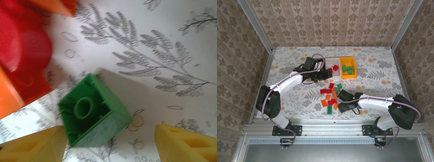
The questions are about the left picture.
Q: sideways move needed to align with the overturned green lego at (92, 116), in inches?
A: 0.4 inches left
